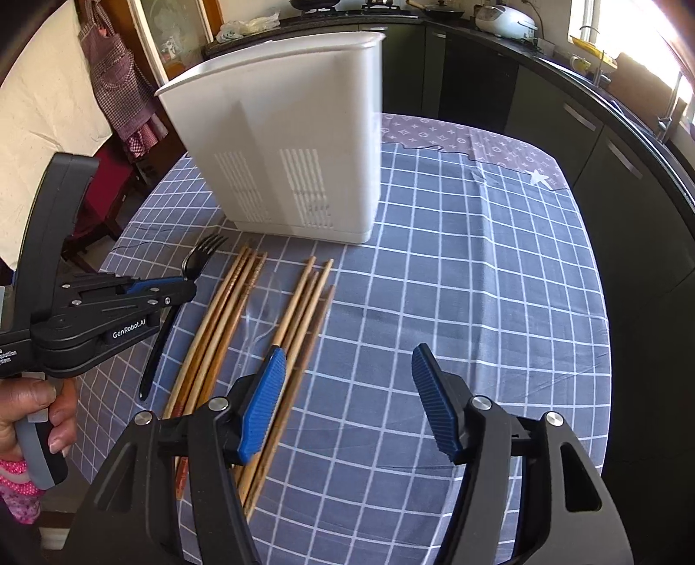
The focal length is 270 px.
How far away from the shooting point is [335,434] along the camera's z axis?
6.57 inches

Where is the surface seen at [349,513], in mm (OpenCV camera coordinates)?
(3, 158, 136)

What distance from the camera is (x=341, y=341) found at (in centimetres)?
19.9

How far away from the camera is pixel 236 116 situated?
0.129 m

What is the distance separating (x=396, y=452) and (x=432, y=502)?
0.050 meters

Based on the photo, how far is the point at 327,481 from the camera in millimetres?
150

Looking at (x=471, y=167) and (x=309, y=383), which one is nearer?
(x=309, y=383)

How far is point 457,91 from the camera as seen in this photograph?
999mm

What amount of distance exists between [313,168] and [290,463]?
20.4 centimetres

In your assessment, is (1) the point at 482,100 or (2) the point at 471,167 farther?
(1) the point at 482,100

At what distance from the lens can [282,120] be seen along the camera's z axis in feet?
0.424

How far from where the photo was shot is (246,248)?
24.7 centimetres

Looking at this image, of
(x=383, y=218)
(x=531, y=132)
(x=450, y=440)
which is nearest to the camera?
(x=450, y=440)

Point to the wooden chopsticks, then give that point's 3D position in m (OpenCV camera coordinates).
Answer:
(231, 321), at (-0.096, 0.030, 0.210)

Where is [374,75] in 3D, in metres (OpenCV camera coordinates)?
(0.016, -0.117, 0.113)

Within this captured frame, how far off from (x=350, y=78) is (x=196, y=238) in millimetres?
244

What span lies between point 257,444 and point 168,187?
16.41 inches

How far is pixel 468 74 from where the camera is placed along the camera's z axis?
0.840 meters
